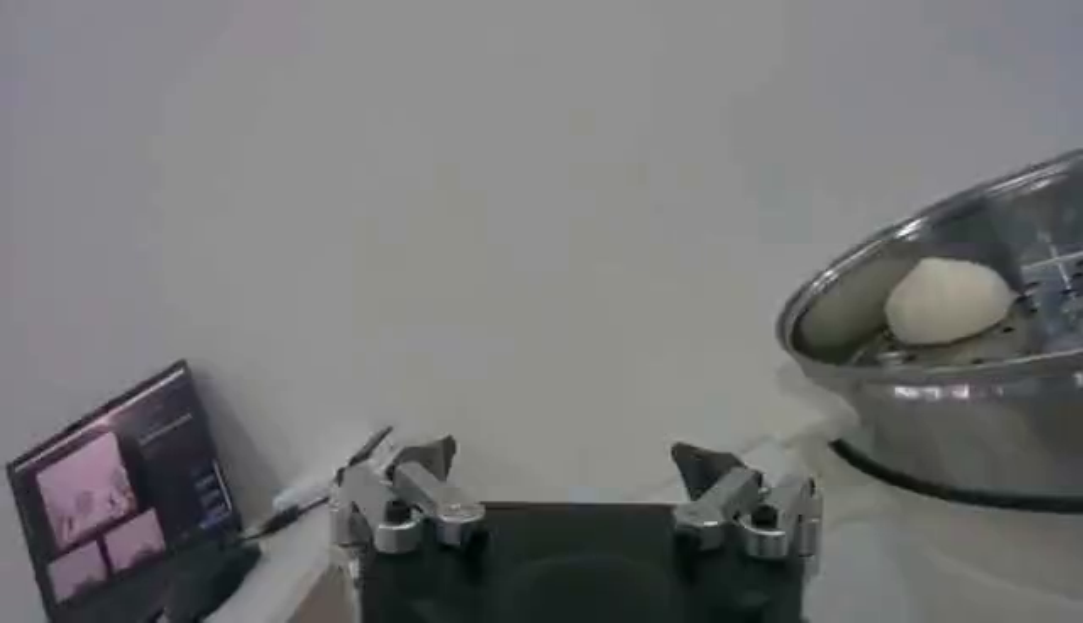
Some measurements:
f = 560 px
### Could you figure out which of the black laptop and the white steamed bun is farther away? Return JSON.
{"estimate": "black laptop"}

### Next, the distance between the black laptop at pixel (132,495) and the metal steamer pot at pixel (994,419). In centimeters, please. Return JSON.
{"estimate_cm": 96.1}

